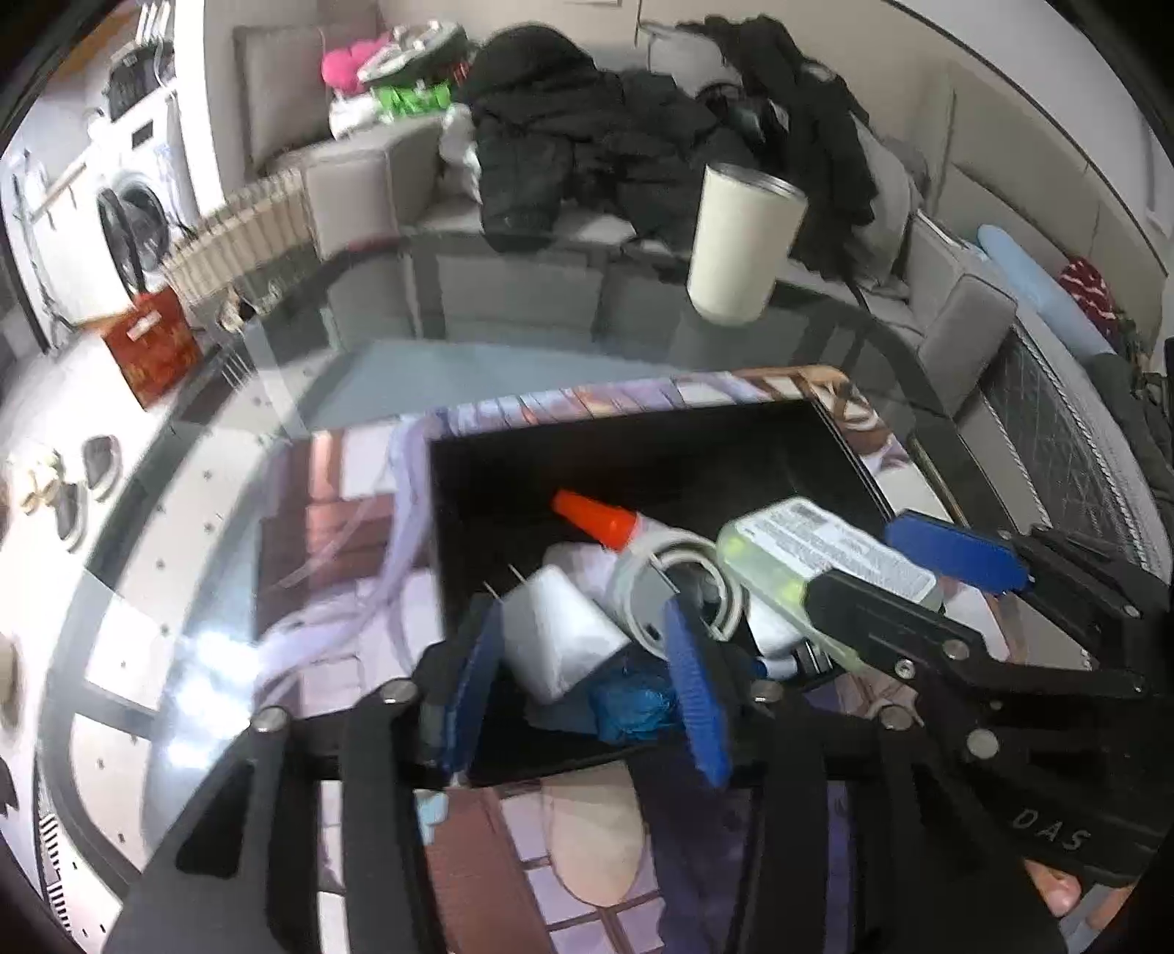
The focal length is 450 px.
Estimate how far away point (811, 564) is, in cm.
12.6
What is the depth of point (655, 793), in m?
0.15
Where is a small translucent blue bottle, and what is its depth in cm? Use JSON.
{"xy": [635, 701], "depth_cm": 14.4}
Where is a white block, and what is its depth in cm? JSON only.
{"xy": [558, 639], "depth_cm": 15.4}
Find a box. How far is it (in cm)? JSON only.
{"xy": [624, 456], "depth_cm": 19.2}
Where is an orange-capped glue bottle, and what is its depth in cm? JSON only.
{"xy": [595, 514], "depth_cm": 19.1}
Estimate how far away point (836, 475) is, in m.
0.18
